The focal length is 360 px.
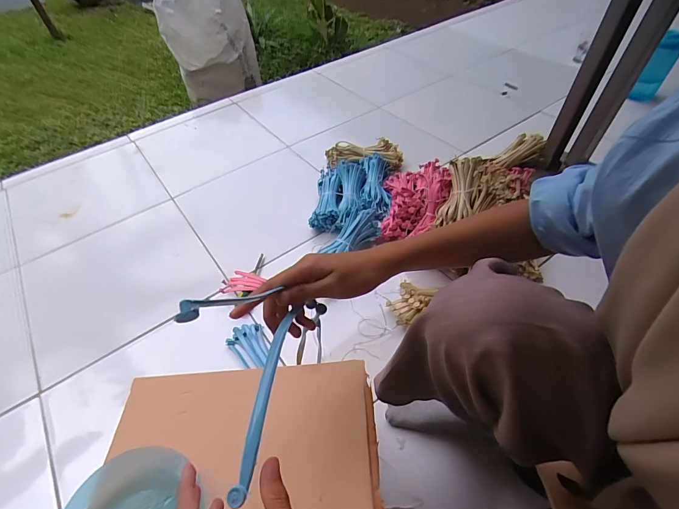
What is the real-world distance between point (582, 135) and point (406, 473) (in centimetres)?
79.3

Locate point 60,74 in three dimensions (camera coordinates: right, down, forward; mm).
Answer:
(-1561, -1008, 2006)

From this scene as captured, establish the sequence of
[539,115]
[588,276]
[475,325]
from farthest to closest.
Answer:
[539,115], [588,276], [475,325]

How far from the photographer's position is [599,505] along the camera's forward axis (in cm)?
34.4

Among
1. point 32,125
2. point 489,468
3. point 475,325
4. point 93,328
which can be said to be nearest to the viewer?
point 475,325

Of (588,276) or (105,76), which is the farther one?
(105,76)

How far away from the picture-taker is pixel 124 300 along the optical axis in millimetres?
1461

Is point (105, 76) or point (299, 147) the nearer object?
point (299, 147)

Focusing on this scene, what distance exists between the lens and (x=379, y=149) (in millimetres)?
1024

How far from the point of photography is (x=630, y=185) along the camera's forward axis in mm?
232

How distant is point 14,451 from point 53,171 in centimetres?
76.0

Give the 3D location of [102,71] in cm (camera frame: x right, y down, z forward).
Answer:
(-136.8, -105.6, 206.6)

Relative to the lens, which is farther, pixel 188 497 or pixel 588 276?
pixel 588 276

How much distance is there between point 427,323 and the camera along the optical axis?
1.081 ft

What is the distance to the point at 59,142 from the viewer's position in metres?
1.65

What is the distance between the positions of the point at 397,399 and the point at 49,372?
57.46 inches

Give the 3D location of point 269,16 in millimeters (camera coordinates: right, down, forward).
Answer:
(-433, -1479, 2228)

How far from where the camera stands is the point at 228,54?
1442 millimetres

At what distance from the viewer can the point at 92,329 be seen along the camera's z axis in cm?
141.6

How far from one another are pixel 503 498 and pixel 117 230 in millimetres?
1353

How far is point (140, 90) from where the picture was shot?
6.361ft

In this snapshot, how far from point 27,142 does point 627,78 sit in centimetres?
217.0

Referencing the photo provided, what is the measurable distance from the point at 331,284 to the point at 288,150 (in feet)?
2.88
